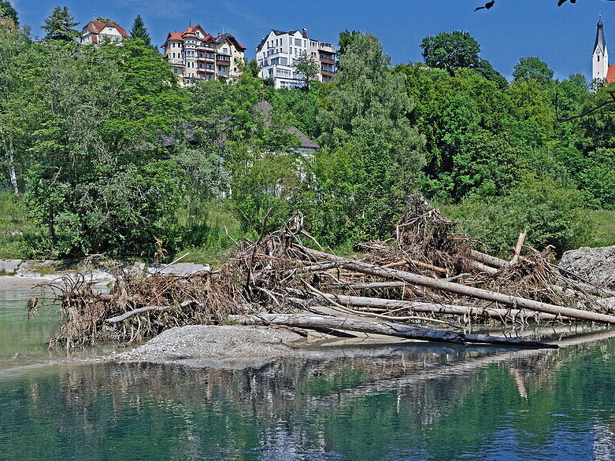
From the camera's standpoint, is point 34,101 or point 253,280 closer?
point 253,280

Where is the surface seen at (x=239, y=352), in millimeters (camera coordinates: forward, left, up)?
(15126, 1334, -2420)

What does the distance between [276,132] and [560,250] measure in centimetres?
2778

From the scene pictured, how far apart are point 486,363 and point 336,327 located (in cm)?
398

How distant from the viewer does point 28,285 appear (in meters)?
32.1

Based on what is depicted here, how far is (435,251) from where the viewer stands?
19517mm

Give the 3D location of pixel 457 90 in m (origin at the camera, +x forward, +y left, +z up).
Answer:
(65.13, -12.90, 12.05)

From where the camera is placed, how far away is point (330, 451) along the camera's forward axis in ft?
28.5

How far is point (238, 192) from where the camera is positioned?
122ft

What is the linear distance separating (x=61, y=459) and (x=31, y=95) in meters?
35.8

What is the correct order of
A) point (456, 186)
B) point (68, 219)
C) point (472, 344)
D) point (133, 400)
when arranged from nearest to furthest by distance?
point (133, 400)
point (472, 344)
point (68, 219)
point (456, 186)

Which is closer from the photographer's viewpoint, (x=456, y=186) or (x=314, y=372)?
(x=314, y=372)

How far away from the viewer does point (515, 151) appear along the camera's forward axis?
61044 millimetres

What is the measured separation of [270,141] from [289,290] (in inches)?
1527

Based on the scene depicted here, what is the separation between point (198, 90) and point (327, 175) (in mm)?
41978

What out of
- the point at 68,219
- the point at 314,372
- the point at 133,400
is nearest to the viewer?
the point at 133,400

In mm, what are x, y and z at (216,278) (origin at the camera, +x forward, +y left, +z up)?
(17997, 2131, -1117)

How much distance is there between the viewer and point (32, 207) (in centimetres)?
3676

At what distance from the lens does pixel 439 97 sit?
63.3 metres

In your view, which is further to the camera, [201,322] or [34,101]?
[34,101]

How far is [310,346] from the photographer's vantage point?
637 inches

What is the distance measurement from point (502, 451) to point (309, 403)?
3.27m

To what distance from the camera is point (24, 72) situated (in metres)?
48.8
